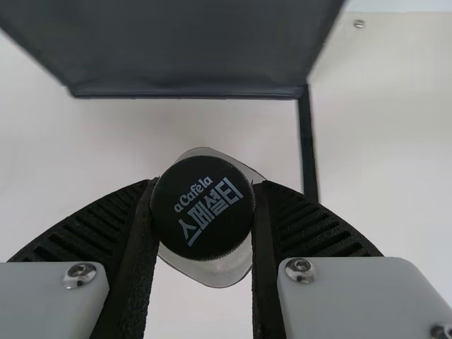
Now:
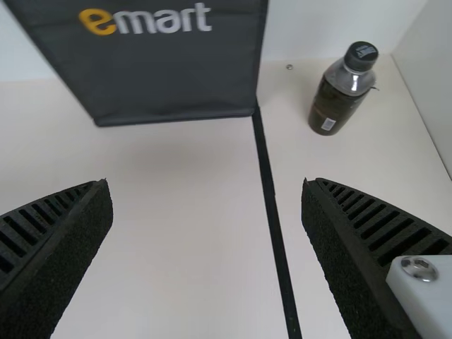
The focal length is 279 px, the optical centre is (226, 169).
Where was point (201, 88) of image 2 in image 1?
[229, 55]
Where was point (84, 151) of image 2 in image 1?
[54, 133]
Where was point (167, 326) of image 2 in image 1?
out of view
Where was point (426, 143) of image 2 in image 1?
out of view
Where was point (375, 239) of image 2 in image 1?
on the gripper
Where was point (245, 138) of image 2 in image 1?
[285, 132]
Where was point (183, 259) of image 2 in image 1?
[184, 309]
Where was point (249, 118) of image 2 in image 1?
[293, 101]
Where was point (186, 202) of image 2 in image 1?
hidden
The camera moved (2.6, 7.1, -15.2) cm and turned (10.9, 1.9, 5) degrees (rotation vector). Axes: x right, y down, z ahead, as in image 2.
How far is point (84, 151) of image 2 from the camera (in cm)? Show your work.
In image 1: (54, 133)
Lens distortion: small
With the camera's turn undone = (54, 133) rotated by (-10.9, -1.9, -5) degrees = (41, 202)
Parallax in y = 202 - 151 = 51 px
Pixels from centre = 202 - 169 = 33 px
Depth = (focal length * move down - pixels from centre * move ahead) / parallax = (279 * 7.1 - 33 * (-15.2)) / 51 = (1980.9 - (-501.6)) / 51 = 2482.5 / 51 = 48.7 cm
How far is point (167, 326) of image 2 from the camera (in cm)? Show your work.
In image 1: out of view, so can't triangulate
Depth ~ 37.1 cm
